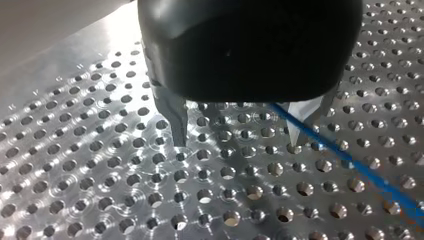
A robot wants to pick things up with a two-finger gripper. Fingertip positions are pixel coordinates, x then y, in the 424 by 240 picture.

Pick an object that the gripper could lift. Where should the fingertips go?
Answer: [[309, 135], [402, 201]]

